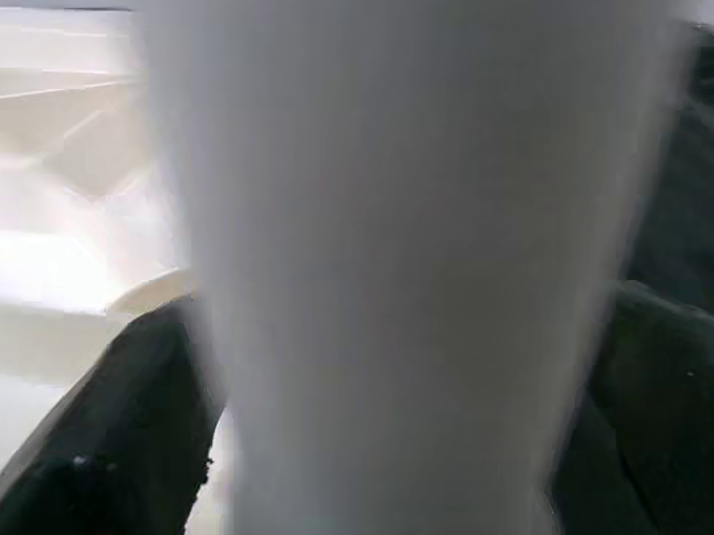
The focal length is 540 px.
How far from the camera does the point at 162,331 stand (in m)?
0.07

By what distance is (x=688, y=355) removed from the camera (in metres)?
0.06

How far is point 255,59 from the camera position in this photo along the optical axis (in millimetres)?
37

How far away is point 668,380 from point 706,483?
0.041 ft

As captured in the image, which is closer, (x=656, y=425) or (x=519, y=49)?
(x=519, y=49)

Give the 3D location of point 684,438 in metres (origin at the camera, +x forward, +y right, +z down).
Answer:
(0.069, 0.042, 0.022)

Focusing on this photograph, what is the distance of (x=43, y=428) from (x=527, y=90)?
0.06m

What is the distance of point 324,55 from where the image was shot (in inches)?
1.34

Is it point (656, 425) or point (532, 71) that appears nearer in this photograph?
point (532, 71)

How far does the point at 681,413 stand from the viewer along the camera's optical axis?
0.07 m

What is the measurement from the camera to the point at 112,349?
7.3 cm

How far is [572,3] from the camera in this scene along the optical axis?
0.03 meters

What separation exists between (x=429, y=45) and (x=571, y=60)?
10 mm

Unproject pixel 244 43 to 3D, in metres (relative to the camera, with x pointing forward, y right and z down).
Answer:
(0.037, -0.008, -0.016)

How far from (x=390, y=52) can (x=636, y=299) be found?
0.180 ft

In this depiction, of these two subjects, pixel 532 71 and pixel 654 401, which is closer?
pixel 532 71

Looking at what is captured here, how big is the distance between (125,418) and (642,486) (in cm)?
6.8

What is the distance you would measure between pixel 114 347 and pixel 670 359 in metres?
0.07

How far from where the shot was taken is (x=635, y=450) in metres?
0.08

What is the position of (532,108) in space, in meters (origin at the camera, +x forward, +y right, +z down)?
(0.038, 0.013, -0.011)

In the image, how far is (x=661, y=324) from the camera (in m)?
0.07
